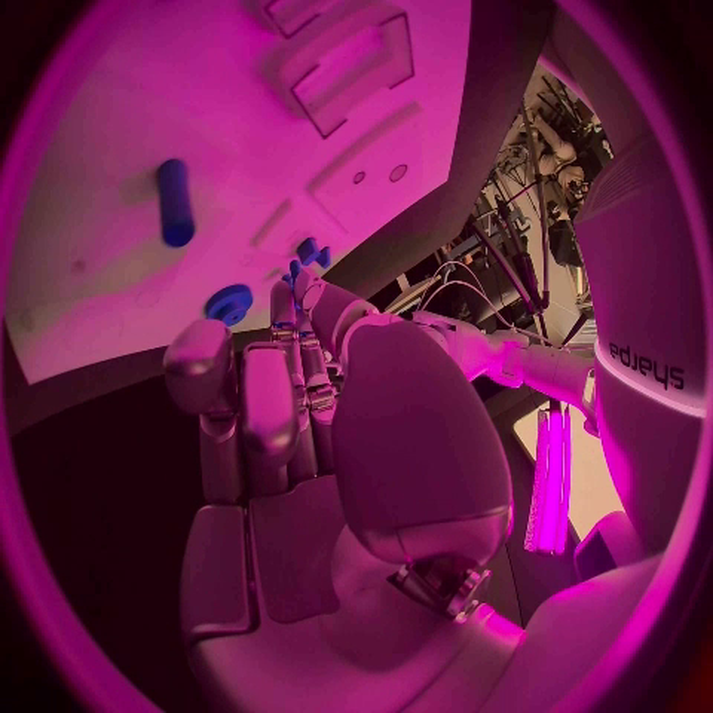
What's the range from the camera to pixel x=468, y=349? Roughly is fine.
Roughly 358 millimeters
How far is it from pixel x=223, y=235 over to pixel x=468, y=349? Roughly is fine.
Roughly 415 millimeters
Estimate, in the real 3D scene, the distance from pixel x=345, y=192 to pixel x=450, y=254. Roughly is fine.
Roughly 1316 millimeters
